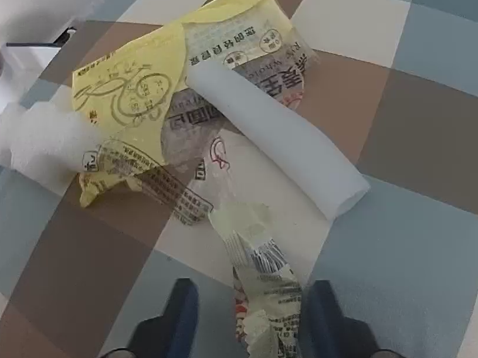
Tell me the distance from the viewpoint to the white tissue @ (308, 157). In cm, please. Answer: 14.0 cm
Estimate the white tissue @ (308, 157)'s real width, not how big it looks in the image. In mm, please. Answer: 22 mm
